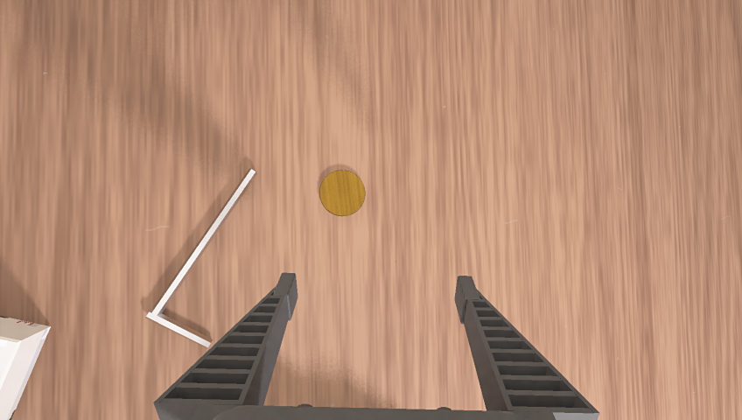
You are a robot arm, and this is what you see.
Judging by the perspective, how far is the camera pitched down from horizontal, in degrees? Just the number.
73
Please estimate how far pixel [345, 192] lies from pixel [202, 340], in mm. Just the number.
99
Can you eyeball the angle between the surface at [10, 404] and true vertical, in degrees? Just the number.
0
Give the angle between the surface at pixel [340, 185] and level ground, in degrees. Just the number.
0
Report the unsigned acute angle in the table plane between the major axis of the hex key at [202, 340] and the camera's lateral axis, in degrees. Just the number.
58
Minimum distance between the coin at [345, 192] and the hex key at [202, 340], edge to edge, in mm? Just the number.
32
